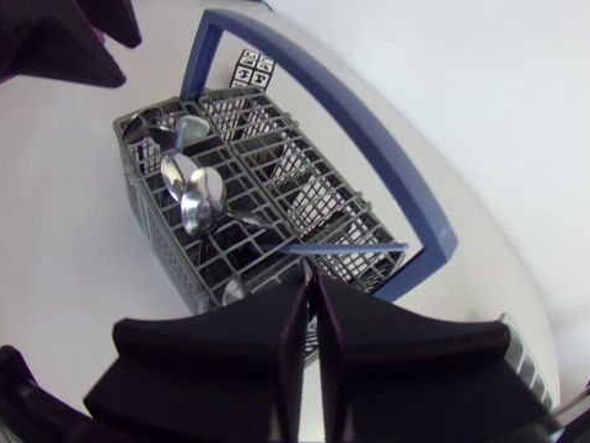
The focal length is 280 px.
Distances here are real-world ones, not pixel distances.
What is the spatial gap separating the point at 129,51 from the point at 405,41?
60.1cm

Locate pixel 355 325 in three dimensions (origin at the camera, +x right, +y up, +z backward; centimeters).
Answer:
(1.3, -2.3, -5.7)

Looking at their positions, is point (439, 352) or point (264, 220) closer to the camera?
point (439, 352)

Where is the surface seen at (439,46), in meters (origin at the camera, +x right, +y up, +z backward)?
(0.318, 0.392, -0.474)

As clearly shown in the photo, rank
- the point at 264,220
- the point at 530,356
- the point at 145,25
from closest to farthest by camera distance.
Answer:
the point at 264,220 < the point at 530,356 < the point at 145,25

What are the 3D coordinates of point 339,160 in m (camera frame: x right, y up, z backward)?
(0.071, 0.097, -0.434)

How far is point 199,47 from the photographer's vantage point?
164mm

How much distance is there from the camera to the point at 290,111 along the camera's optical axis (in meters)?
0.46

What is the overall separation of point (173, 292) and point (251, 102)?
0.19m

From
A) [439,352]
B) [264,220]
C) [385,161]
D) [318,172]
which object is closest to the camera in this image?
[439,352]

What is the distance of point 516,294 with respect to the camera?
46.3cm

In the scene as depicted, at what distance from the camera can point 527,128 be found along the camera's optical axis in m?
0.42

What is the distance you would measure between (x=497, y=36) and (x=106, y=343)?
790 millimetres

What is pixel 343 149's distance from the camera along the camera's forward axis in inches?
17.84

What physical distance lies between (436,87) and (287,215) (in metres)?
0.56

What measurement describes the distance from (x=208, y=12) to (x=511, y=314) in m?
0.67

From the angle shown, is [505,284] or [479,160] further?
[479,160]

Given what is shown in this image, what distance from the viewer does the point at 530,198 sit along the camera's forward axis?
475 millimetres

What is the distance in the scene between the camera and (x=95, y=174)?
10.47 inches

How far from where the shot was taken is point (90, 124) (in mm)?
290

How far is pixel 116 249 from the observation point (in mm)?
242

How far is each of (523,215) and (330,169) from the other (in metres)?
0.58

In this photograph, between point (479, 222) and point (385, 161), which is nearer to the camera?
point (385, 161)
